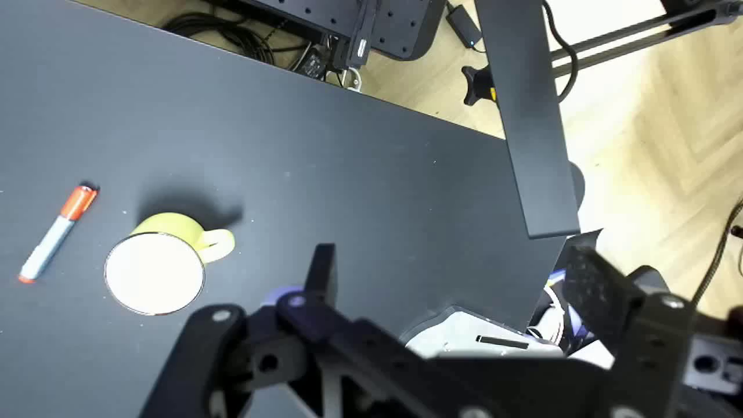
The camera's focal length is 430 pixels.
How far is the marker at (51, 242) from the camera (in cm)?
50.2
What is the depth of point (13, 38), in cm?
42.2
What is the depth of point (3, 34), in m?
0.420
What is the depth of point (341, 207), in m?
0.561
